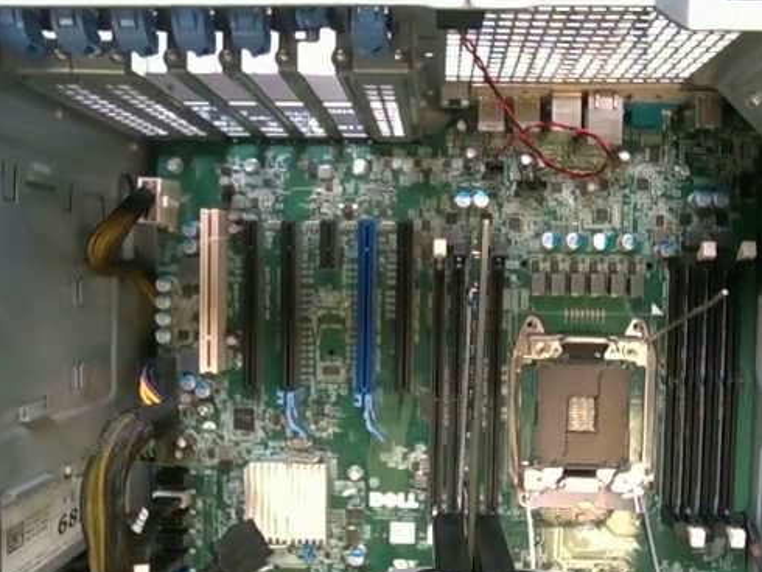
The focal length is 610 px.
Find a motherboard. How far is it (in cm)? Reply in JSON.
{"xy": [408, 333], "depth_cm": 32.1}
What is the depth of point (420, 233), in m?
0.329
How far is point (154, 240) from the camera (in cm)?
33.2
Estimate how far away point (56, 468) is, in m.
0.262
